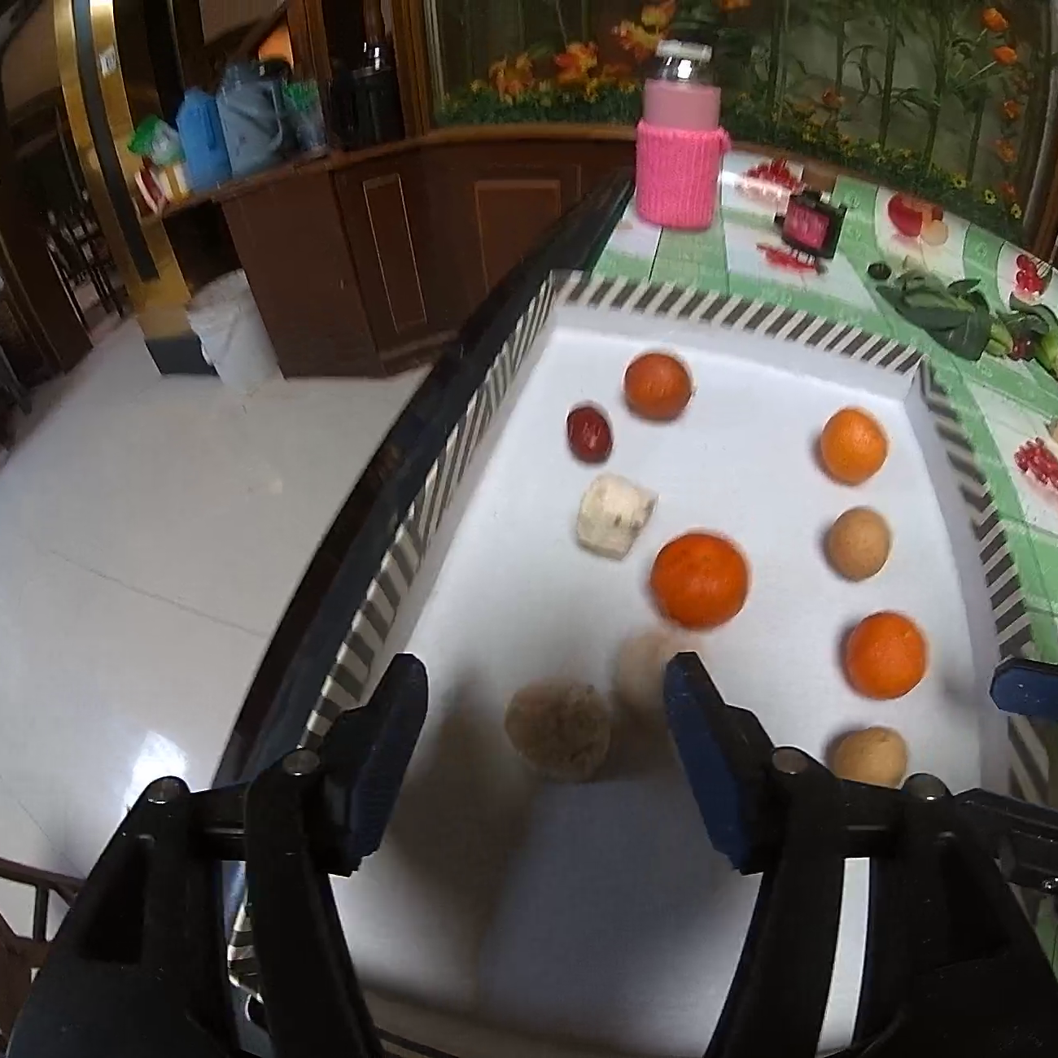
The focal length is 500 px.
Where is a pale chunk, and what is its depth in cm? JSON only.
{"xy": [614, 515], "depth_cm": 16.5}
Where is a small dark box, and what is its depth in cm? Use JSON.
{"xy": [810, 225], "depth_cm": 35.2}
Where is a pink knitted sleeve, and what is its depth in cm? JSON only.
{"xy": [679, 155], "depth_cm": 32.8}
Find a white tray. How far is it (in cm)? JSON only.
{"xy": [780, 685], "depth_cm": 14.8}
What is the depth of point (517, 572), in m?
0.177
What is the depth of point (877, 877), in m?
0.054
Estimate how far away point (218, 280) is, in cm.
139.7
